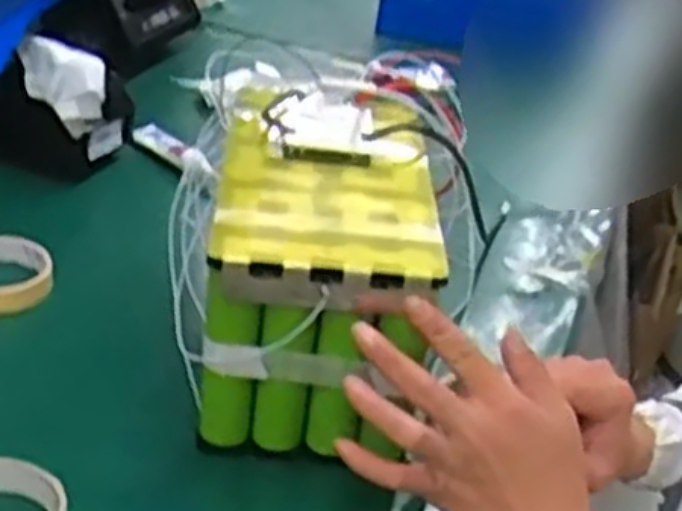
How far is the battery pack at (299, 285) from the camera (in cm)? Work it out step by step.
Edges: (334, 92), (313, 453)
Actual span ≈ 25.4 cm
Span in pixels = √((334 - 313)² + (453 - 92)²) = 362 px
Focal length ≈ 1080 px
Depth = focal length × actual span / span in pixels = 1080 × 25.4 / 362 = 75.8 cm
